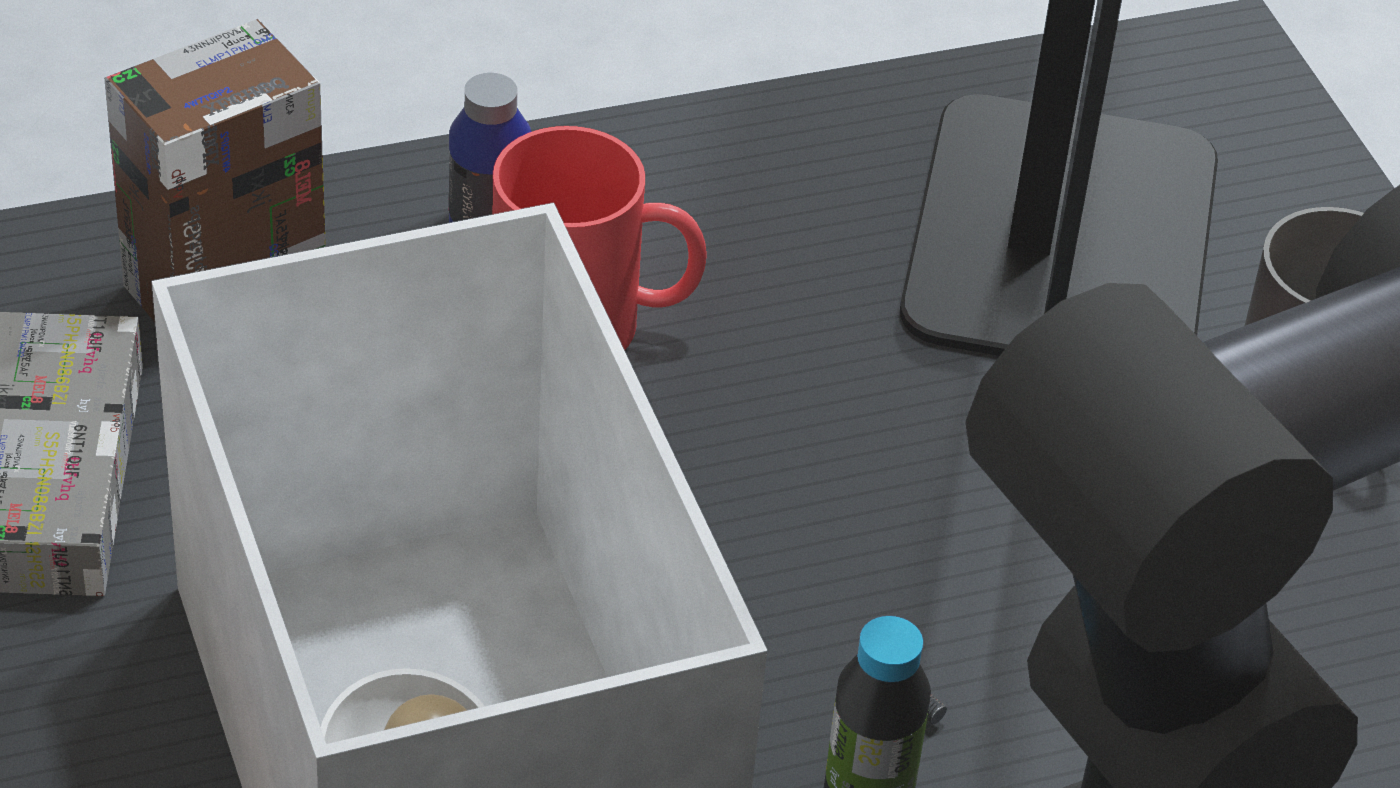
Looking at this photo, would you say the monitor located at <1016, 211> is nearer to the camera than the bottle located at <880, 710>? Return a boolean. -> False
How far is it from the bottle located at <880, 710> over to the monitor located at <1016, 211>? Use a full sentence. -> The vector from the bottle located at <880, 710> to the monitor located at <1016, 211> has a length of 1.4 ft.
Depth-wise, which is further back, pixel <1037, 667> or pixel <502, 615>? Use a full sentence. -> Looking at pixel <1037, 667> and pixel <502, 615>, the one further back is pixel <502, 615>.
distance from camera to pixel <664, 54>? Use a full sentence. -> Relative to the camera, pixel <664, 54> sits at a depth of 11.4 ft.
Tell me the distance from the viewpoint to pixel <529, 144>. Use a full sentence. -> Pixel <529, 144> lies at roughly 6.0 ft from the camera.
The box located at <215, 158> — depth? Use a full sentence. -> Along the camera's viewing axis, the box located at <215, 158> is 5.8 ft out.
